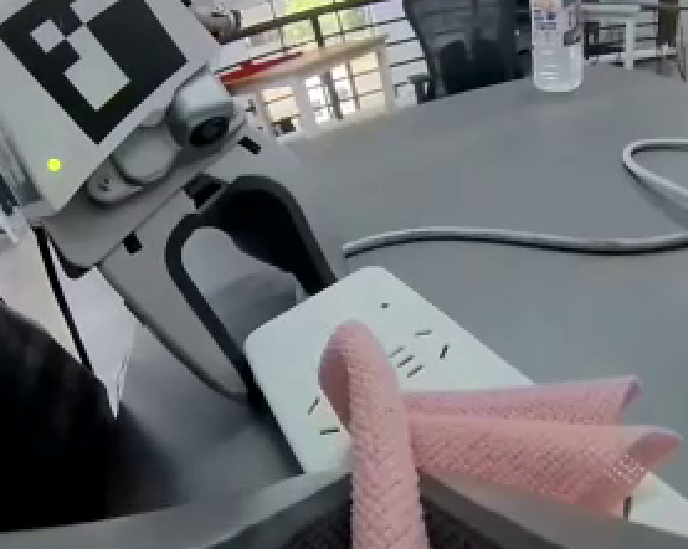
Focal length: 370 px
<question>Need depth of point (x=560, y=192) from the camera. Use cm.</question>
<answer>Looks like 26.7 cm.</answer>
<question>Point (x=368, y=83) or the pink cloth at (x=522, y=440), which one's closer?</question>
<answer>Should be the pink cloth at (x=522, y=440).</answer>
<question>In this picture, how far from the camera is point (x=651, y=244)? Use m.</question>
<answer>The camera is 0.188 m from point (x=651, y=244).</answer>
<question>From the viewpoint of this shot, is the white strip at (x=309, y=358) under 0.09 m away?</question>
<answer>No.</answer>
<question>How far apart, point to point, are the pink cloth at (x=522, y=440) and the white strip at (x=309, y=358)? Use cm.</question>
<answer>Roughly 9.4 cm in a straight line.</answer>
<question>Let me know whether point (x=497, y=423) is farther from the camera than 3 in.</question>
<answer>Yes.</answer>
